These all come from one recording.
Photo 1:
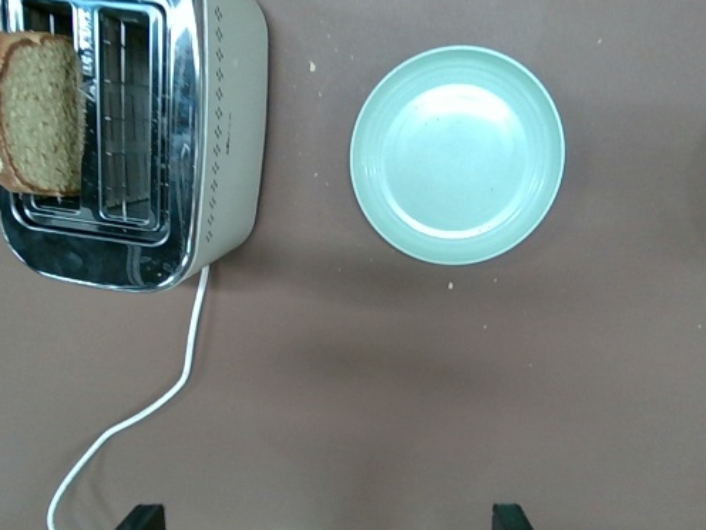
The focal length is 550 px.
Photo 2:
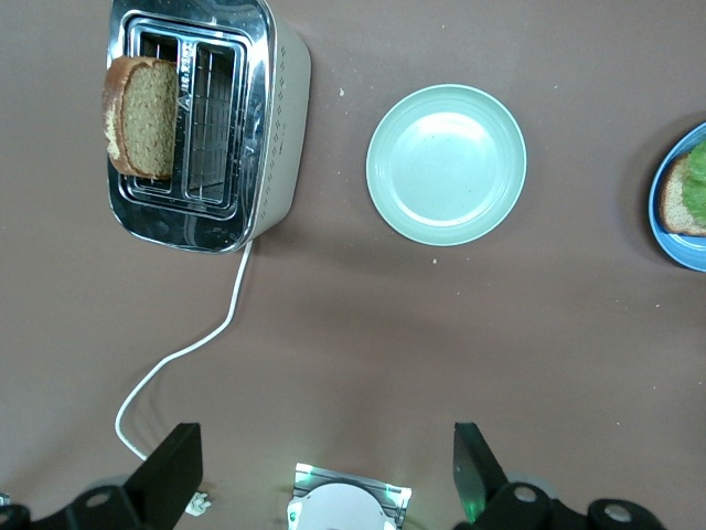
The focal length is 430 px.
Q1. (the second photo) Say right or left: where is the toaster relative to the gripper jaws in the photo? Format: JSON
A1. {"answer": "left"}

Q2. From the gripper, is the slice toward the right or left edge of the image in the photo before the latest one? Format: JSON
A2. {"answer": "left"}

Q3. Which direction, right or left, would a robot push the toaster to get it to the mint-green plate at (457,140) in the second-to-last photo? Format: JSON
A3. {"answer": "right"}

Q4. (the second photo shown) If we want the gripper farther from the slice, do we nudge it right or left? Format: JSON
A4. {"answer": "right"}

